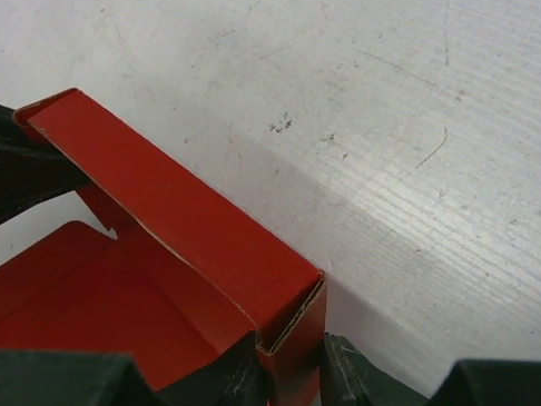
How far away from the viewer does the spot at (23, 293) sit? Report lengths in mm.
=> 193 mm
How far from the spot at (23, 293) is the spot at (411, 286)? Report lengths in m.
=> 0.160 m
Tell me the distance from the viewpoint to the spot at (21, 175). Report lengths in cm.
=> 18.0 cm
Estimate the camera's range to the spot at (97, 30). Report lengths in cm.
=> 29.2 cm
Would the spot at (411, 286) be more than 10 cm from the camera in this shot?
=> Yes
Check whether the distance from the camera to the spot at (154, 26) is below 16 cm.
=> No
